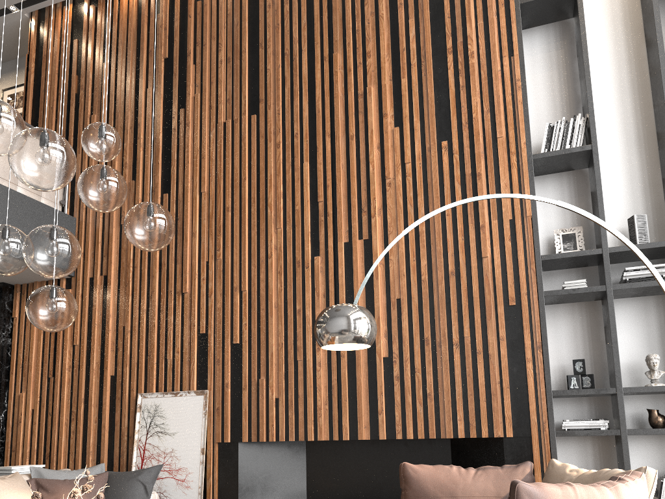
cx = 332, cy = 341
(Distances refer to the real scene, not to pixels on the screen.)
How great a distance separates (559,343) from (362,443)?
1.80 metres

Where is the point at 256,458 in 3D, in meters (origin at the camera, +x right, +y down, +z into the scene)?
(-0.65, 0.99, 4.84)

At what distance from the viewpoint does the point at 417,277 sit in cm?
445

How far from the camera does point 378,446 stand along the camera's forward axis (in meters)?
4.83

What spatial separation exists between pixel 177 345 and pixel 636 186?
4.03 meters

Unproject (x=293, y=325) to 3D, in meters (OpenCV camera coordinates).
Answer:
(-0.32, -0.14, 4.75)

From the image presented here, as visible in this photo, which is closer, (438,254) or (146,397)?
(438,254)

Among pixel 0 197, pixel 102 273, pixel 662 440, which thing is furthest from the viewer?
pixel 102 273

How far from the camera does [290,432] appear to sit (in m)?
4.61

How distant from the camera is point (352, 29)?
4.96m

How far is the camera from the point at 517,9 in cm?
464

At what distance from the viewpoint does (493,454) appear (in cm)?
417

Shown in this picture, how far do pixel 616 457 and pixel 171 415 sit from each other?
3.61m

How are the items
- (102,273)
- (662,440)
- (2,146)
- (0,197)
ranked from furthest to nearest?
(102,273) → (0,197) → (662,440) → (2,146)

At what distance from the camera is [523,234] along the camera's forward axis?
423 cm

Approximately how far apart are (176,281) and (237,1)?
273 centimetres

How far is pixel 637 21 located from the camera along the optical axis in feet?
15.2

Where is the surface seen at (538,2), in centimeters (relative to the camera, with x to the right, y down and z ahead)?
(168, -276, 463)

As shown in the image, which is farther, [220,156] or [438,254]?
[220,156]

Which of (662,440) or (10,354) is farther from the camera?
(10,354)

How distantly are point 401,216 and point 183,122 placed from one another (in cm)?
242

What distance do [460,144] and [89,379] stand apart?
12.9 ft

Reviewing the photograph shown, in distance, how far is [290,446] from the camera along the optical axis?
16.4 ft
